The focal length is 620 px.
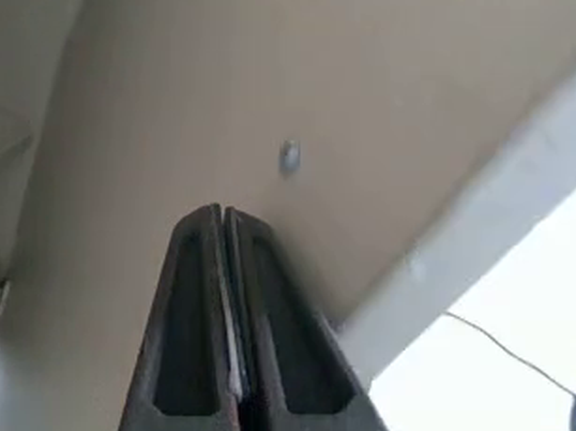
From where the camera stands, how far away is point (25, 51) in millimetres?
454

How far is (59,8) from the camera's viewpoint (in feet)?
1.409

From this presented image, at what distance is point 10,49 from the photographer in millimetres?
455

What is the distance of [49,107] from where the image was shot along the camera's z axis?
1.543 ft
